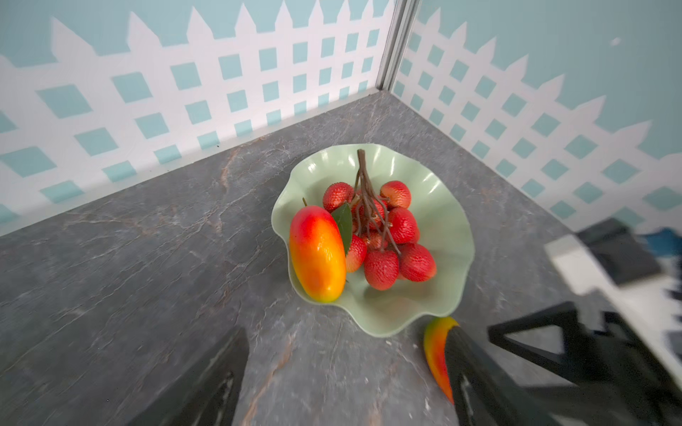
* **the mango seen at (316, 244) real width (inches):** 1.8
* **the pale green fruit bowl camera depth (inches):** 9.3
* **sensor-to-mango seen at (316, 244) distance (inches):** 7.6
